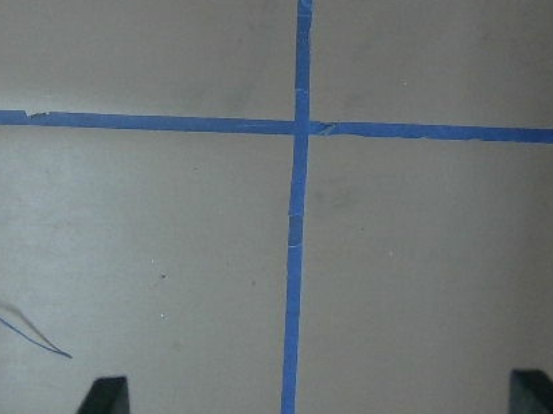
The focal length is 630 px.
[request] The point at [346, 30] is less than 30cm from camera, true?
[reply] no
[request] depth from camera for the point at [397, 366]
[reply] 47.0cm
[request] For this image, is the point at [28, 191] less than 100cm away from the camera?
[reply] yes
